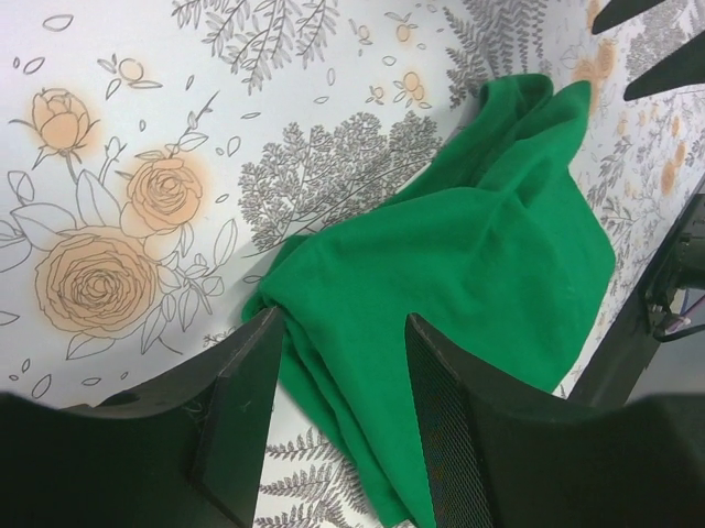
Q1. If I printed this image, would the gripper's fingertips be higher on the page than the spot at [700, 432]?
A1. Yes.

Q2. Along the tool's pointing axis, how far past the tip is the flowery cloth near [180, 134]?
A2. About 0.062 meters.

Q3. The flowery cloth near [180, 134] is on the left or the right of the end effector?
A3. The flowery cloth near [180, 134]? left.

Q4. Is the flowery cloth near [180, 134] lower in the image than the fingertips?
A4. No.

